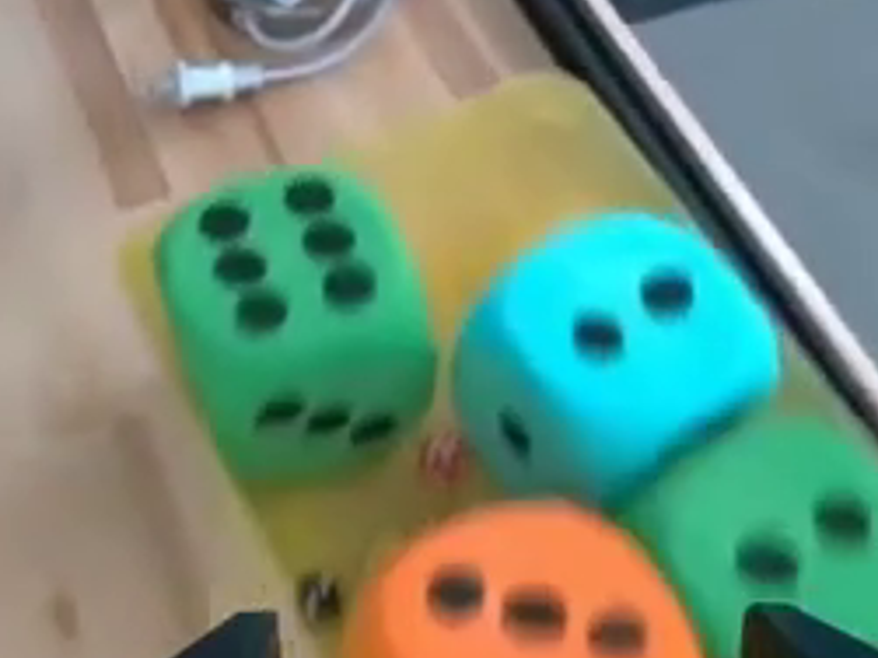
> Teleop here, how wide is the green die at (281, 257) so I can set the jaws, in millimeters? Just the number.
75
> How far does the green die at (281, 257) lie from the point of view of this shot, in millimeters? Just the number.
360
